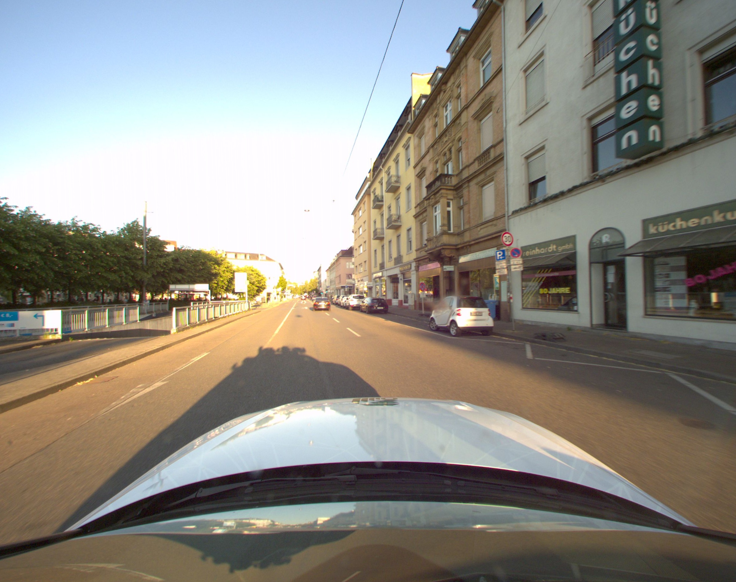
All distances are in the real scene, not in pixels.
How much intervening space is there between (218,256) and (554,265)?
40119 millimetres

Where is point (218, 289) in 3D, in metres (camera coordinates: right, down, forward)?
(-20.69, -0.22, 39.11)

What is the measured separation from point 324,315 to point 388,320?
6382 millimetres

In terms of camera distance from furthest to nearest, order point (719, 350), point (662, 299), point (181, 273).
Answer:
point (181, 273)
point (662, 299)
point (719, 350)

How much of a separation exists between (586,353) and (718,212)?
453 cm

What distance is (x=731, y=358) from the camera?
5881 mm

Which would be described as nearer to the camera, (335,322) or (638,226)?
(638,226)

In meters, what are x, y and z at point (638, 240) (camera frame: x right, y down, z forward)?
(8.22, -1.52, 8.39)

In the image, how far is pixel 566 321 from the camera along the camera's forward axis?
35.2 ft

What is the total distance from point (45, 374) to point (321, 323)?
35.5 feet

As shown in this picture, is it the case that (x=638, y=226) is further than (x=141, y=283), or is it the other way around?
(x=141, y=283)

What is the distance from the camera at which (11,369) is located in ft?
22.2

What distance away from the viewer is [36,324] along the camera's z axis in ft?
35.8

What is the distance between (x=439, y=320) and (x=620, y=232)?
261 inches

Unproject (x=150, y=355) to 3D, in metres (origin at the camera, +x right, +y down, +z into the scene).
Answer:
(-6.46, 1.89, 8.41)

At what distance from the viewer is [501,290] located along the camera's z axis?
46.7 feet

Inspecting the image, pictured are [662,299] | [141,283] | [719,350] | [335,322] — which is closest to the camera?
[719,350]

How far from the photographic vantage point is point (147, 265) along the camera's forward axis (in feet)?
90.2

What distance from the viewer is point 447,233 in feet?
58.6

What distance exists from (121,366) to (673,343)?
1445 cm

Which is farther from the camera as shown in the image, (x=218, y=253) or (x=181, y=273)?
(x=218, y=253)

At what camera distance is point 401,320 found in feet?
56.9

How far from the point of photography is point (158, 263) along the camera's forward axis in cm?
2744
